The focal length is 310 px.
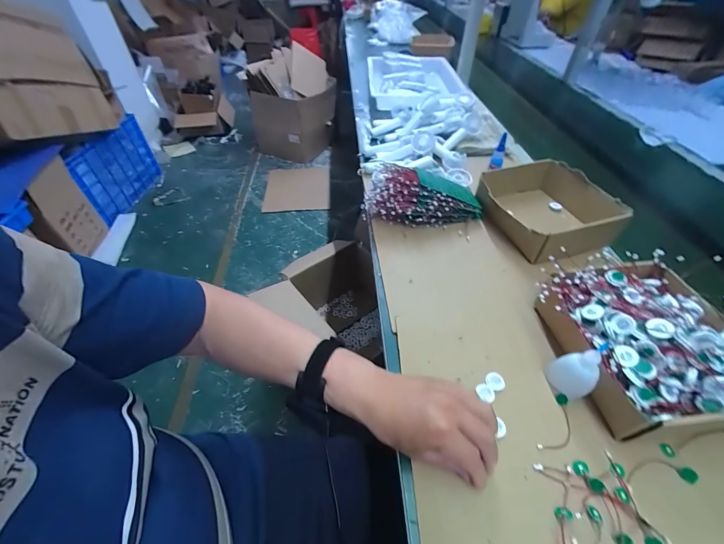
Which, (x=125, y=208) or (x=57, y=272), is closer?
(x=57, y=272)

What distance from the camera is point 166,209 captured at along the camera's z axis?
1.914 meters

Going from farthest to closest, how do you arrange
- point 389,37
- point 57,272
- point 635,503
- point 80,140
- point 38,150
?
point 389,37 → point 80,140 → point 38,150 → point 635,503 → point 57,272

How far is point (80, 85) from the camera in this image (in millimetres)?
1447

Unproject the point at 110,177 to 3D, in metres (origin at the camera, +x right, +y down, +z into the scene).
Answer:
(-1.416, -0.530, 1.771)

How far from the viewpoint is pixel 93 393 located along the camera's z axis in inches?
10.48

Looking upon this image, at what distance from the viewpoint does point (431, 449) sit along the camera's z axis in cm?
31.1

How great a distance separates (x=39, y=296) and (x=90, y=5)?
260.4 cm

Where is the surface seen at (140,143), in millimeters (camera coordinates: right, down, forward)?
(-1380, -800, 1964)

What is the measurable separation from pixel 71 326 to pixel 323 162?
87.68 inches

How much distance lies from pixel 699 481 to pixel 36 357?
0.628 meters

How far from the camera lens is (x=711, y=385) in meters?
0.334

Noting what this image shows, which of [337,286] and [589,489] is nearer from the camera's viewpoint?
[589,489]

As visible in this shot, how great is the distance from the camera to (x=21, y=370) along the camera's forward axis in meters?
0.218

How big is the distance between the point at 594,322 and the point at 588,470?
166mm

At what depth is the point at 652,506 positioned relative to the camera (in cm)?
32.4

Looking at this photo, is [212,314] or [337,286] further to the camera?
[337,286]

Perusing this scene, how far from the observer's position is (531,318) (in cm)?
49.0

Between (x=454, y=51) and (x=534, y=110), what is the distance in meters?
0.554

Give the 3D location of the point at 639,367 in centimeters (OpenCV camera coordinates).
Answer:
(31.4, 10.8, 35.6)

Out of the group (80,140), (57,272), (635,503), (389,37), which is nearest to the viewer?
(57,272)

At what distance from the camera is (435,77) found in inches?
47.55

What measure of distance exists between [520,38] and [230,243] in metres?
1.870
